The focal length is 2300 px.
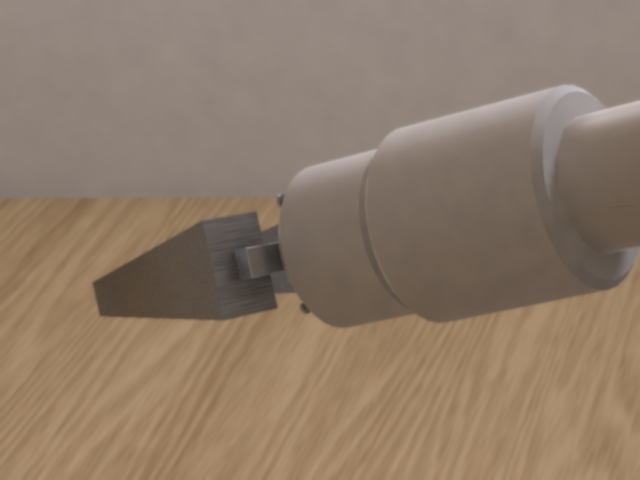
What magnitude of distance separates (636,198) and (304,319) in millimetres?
2046

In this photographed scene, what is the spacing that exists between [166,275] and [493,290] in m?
0.12

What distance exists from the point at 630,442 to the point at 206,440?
46.4 centimetres

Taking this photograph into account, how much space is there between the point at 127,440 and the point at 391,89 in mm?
709

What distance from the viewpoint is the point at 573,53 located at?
299.3cm

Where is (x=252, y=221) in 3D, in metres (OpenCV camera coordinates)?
(-0.024, -0.007, 0.822)

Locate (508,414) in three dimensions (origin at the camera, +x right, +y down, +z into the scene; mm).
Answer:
(211, 195, 2574)

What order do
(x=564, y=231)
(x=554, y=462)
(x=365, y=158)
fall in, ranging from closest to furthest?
(x=564, y=231) → (x=365, y=158) → (x=554, y=462)

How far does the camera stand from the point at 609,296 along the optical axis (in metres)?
2.82

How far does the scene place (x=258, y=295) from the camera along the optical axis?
81.6 centimetres

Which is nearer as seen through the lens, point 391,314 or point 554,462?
point 391,314

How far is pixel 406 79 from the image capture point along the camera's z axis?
3.01 metres

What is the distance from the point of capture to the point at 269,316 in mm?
2789

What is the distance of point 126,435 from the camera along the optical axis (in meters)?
2.54

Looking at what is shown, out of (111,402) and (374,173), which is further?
(111,402)

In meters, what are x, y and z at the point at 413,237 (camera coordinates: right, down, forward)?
(0.032, -0.001, 0.777)

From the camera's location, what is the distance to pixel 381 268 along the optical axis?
789 mm

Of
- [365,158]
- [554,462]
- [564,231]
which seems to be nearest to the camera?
[564,231]

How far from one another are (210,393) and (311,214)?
72.03 inches

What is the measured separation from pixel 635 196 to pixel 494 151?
0.05m

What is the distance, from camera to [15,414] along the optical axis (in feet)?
8.50

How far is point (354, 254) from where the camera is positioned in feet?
2.62
